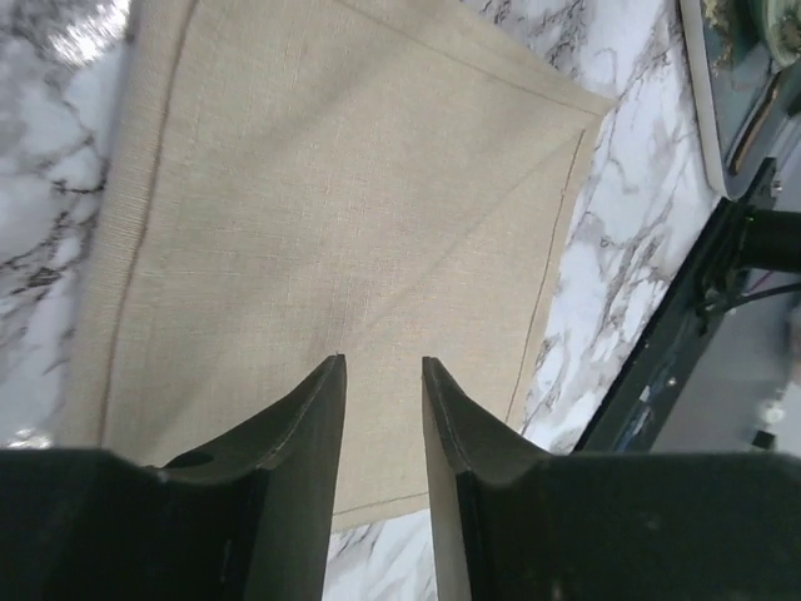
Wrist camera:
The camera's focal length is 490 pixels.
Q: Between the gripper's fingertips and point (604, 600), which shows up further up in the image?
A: the gripper's fingertips
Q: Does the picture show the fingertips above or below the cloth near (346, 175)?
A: below
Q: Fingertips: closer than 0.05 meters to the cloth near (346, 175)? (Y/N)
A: N
